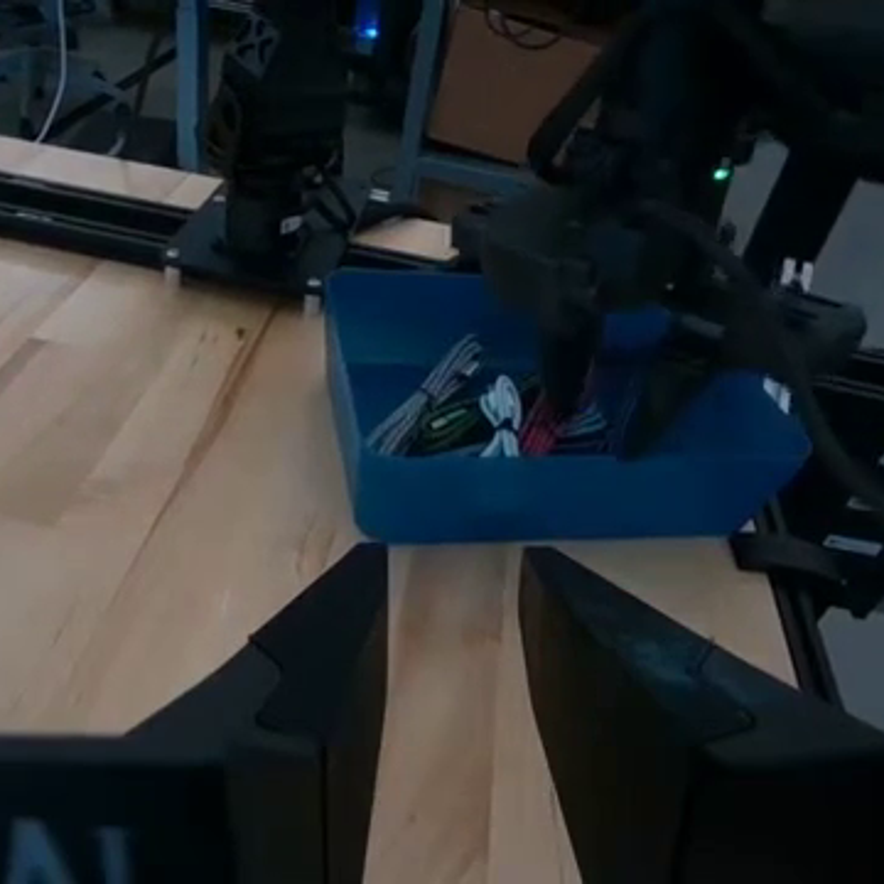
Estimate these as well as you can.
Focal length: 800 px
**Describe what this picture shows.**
Dark gripper fingers point toward a container holding bundled cables on a work surface, with another robot arm reaching into it and more dark equipment behind.

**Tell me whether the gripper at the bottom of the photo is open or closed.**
It is open.

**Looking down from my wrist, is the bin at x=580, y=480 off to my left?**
No

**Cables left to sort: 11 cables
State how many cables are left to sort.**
11 cables

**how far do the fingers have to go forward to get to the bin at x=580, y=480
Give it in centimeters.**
28.8 cm

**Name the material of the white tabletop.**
The tabletop is light brown wood, not white.

